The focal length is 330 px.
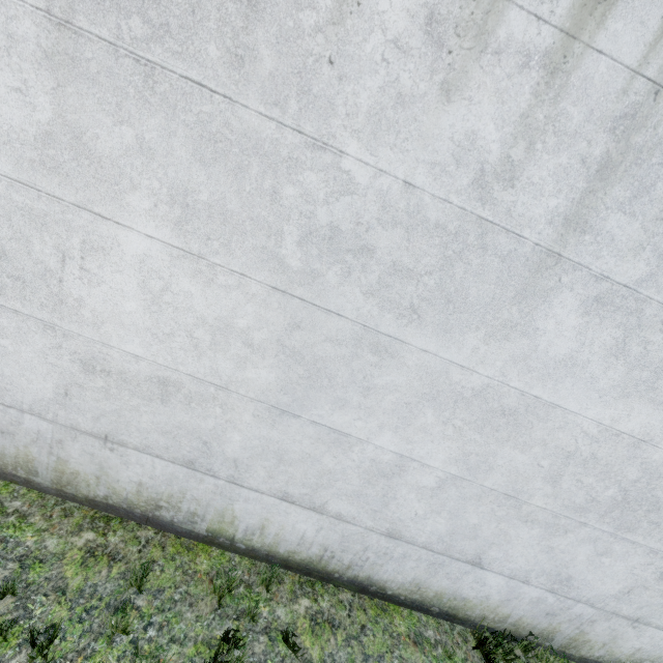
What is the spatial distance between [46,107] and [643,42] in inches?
189

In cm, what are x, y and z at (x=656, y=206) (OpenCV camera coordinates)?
(285, -110, 291)

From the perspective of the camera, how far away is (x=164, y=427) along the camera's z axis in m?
4.01

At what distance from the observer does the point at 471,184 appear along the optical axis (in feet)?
9.55

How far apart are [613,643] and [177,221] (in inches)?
339

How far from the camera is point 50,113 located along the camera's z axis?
2840mm

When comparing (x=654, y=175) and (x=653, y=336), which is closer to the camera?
(x=654, y=175)

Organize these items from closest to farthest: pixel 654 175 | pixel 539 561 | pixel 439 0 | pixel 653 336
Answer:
1. pixel 439 0
2. pixel 654 175
3. pixel 653 336
4. pixel 539 561

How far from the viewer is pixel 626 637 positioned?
202 inches

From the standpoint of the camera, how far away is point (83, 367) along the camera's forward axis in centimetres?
375

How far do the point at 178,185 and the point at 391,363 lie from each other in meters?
2.68

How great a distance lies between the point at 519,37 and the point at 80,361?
5.11m

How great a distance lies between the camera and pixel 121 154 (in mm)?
2936

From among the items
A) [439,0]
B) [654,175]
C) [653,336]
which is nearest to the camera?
[439,0]

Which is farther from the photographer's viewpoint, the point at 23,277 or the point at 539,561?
the point at 539,561

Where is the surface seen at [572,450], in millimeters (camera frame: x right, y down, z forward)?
(2830, 1394, 3895)

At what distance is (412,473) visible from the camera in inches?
162

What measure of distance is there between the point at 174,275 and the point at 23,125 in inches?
67.3

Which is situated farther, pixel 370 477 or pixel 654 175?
pixel 370 477

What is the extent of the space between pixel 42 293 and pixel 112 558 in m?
3.34

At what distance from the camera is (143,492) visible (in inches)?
174

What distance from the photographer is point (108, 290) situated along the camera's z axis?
11.2ft

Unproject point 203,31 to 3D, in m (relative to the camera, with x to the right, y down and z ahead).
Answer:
(-1.00, -2.34, 2.59)
